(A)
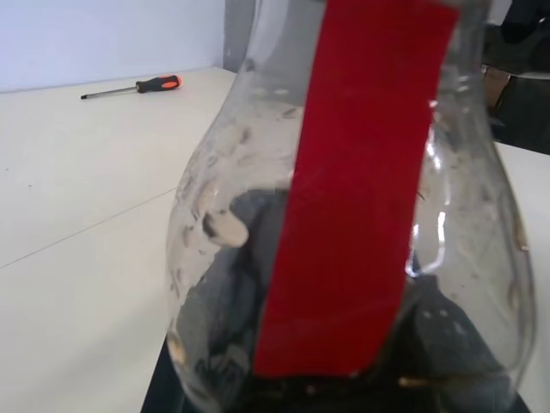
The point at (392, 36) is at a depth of 73 millimetres.
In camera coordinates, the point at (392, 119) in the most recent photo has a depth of 74 millimetres.
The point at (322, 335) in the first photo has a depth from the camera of 62 millimetres.
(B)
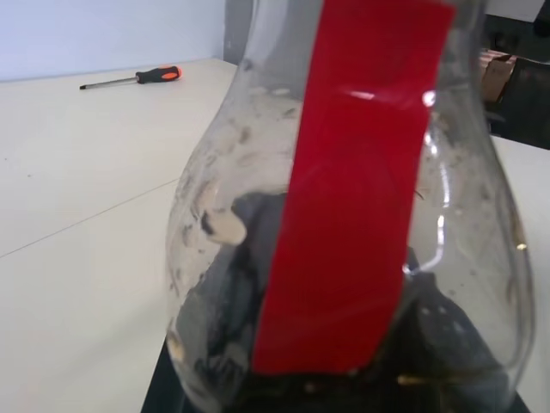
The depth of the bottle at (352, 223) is 65 millimetres.
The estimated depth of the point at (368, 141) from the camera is 67 millimetres.
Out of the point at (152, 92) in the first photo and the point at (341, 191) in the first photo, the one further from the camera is the point at (152, 92) in the first photo.
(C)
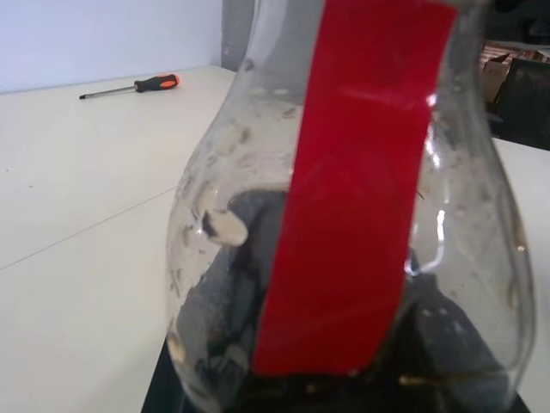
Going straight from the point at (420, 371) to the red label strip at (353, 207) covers 33 millimetres.
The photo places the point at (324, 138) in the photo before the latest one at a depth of 69 millimetres.
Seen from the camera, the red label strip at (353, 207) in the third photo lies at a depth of 69 millimetres.
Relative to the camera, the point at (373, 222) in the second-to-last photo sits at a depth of 65 millimetres.
